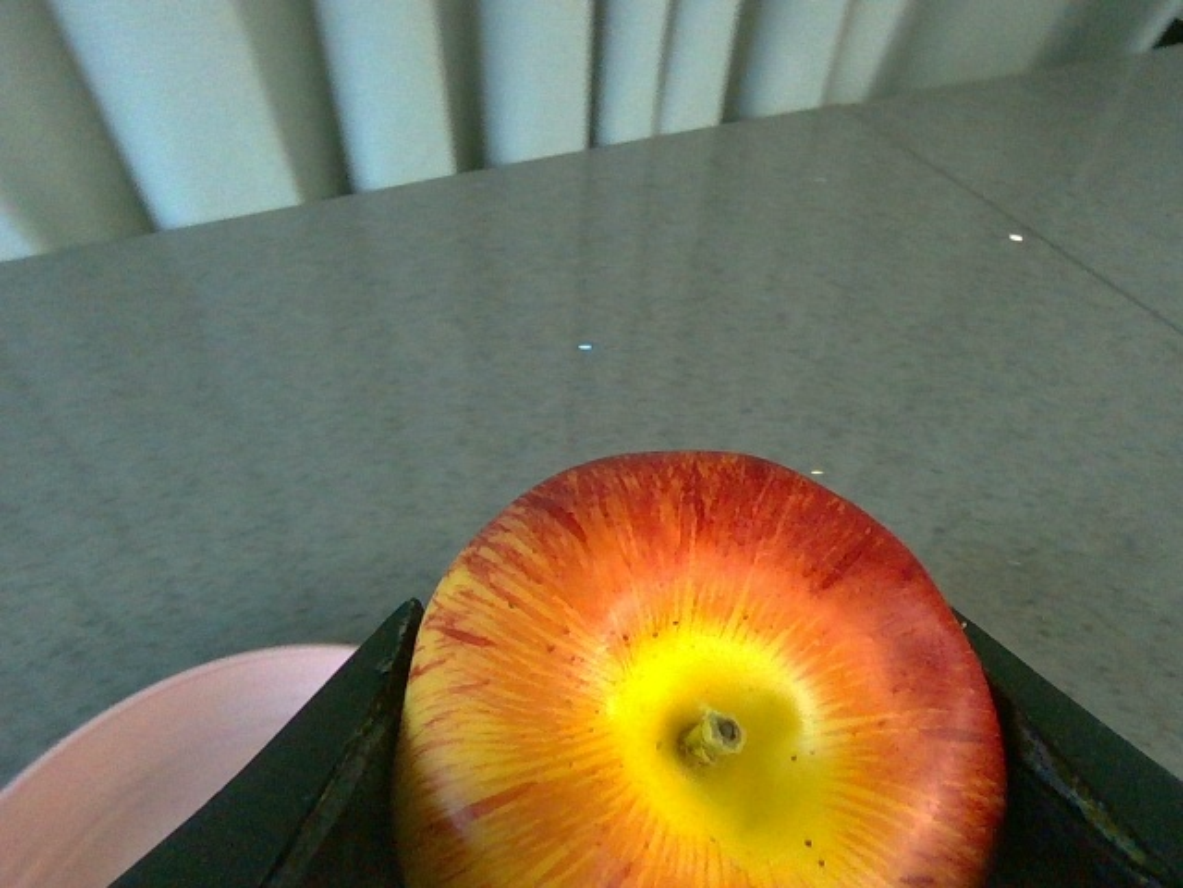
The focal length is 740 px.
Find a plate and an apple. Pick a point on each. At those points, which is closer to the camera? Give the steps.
Plate: at (97, 803), depth ≈ 22.8 cm
Apple: at (692, 674), depth ≈ 7.4 cm
Depths: 7.4 < 22.8
Closer: apple
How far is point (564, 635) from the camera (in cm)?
7.3
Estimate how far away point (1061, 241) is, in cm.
52.5
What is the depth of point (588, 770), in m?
0.068
